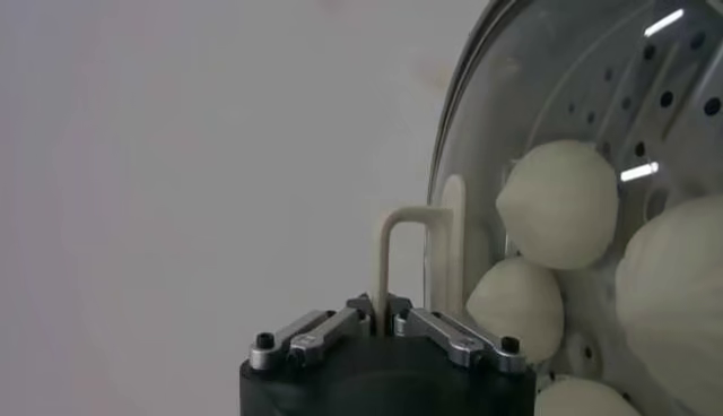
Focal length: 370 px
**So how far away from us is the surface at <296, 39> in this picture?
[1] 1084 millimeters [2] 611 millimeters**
[2]

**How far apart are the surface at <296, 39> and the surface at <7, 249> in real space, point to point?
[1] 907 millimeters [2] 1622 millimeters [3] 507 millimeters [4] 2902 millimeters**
[3]

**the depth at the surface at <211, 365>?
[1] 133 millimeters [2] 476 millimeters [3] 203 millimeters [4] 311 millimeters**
[2]

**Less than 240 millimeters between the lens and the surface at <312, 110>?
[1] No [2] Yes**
[1]

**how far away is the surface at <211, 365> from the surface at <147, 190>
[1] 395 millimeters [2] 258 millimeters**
[2]

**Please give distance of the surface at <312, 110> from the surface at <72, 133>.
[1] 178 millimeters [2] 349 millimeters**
[2]

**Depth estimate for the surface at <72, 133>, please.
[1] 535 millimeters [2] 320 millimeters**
[1]

